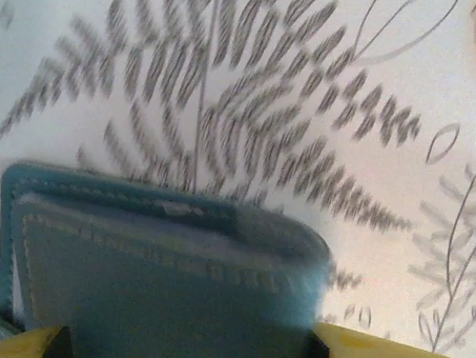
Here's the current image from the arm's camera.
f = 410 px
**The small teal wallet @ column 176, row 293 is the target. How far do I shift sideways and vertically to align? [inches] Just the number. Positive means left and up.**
0.1, 0.8

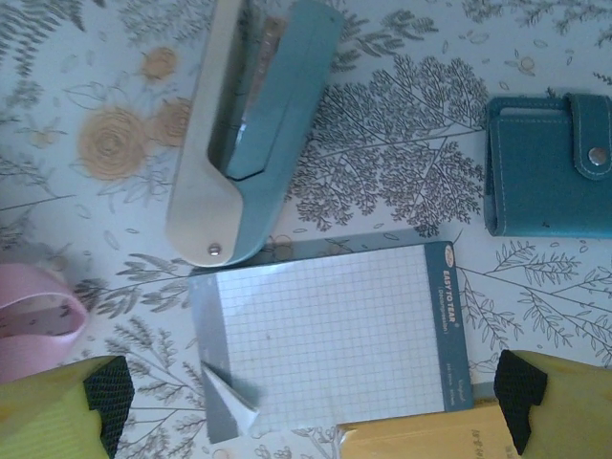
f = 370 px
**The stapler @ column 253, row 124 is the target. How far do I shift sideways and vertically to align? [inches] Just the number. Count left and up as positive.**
1.1, 1.6

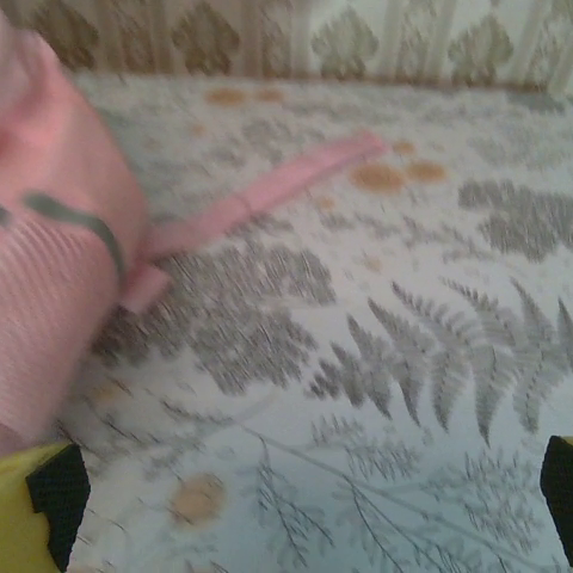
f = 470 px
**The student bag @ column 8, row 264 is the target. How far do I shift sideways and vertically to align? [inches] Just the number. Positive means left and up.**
4.0, 0.5

